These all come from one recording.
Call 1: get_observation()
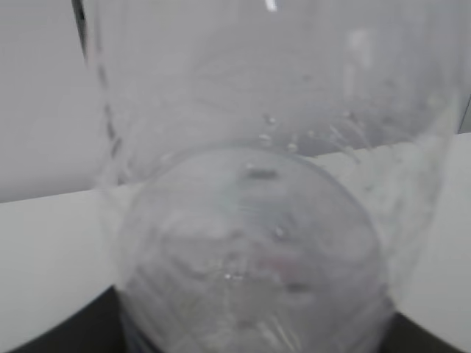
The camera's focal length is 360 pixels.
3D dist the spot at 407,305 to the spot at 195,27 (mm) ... 245
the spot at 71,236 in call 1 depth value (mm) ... 260
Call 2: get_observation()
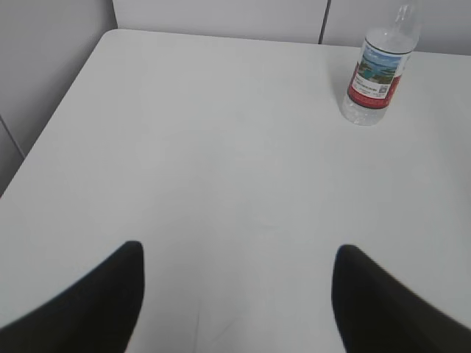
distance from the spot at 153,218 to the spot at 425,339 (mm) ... 360
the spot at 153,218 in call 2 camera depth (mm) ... 405
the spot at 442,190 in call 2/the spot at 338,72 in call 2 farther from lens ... spot at 338,72 in call 2
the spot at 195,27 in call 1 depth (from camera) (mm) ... 292
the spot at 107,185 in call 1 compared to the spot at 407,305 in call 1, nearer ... spot at 407,305 in call 1
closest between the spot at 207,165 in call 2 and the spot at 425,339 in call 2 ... spot at 425,339 in call 2
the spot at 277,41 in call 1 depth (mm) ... 315
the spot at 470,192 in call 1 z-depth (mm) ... 304
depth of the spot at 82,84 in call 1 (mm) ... 281
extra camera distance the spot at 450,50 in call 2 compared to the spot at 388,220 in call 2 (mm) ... 309
